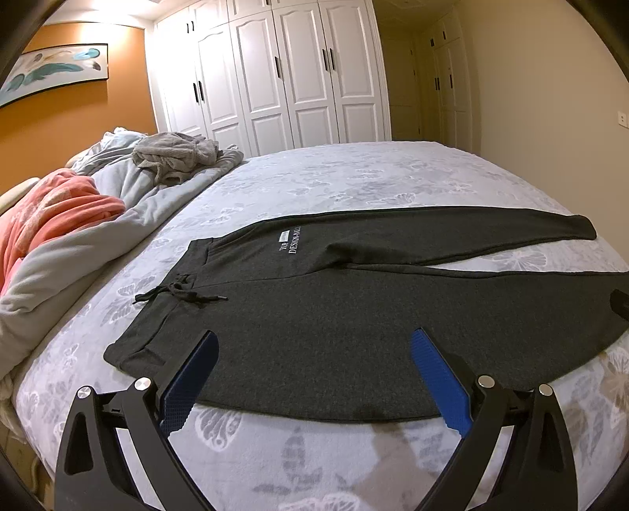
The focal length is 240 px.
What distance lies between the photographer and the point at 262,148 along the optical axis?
2.060m

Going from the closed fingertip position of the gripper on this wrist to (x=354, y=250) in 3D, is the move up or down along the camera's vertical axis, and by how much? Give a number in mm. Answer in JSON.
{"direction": "up", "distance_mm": 53}

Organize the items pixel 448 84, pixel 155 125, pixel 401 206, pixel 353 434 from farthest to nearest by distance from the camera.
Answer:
pixel 448 84, pixel 155 125, pixel 401 206, pixel 353 434

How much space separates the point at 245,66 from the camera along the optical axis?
62.09 inches

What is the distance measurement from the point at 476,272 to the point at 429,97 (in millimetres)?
4278

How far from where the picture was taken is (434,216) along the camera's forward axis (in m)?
0.425

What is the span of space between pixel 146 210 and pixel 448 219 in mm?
869

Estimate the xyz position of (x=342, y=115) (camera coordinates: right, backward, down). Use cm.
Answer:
(22.9, -184.1, -130.1)

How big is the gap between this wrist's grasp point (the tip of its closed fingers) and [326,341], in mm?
109

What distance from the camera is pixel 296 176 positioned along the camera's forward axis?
2.709ft

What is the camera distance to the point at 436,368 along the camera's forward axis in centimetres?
8.7

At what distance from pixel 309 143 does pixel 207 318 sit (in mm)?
2089

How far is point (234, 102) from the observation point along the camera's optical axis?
5.883 feet

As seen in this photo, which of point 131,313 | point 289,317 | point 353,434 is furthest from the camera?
point 131,313

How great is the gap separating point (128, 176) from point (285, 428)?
1228mm

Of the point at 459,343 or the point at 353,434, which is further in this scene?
the point at 459,343

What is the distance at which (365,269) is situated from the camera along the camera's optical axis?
316 mm

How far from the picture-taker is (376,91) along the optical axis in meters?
1.677

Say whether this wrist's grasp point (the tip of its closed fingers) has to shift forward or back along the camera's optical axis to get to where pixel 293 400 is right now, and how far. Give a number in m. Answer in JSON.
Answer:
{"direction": "forward", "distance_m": 0.051}

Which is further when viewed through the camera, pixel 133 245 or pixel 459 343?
pixel 133 245

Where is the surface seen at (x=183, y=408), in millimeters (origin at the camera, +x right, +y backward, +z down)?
(-50, -70, 54)

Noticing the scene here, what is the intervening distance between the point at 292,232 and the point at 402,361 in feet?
1.010

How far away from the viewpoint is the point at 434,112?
3065 millimetres

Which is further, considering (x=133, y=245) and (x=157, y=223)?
(x=157, y=223)

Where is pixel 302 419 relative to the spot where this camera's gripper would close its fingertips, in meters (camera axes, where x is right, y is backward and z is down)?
(-0.011, -0.040, 0.092)

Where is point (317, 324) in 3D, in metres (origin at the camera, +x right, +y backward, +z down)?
(0.001, -0.252, 0.063)

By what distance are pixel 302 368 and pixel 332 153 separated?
1138 mm
